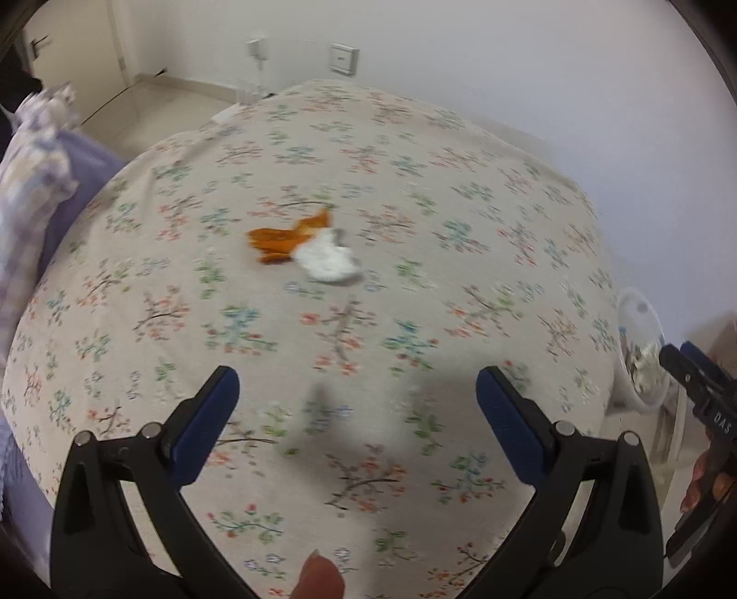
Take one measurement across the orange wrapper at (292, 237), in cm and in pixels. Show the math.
Physical size ≈ 6.1 cm
Endpoints: (256, 249), (329, 226)
Apparent size = √((329 − 256)² + (249 − 226)²) = 77 px
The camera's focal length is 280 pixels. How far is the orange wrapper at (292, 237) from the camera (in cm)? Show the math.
Distance = focal length × physical size / apparent size = 280 × 6.1 / 77 = 22.2 cm
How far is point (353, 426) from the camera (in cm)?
16.9
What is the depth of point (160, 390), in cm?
16.4
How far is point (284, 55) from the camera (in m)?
0.660
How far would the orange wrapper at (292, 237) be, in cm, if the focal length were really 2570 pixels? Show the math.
Distance = focal length × physical size / apparent size = 2570 × 6.1 / 77 = 203.6 cm
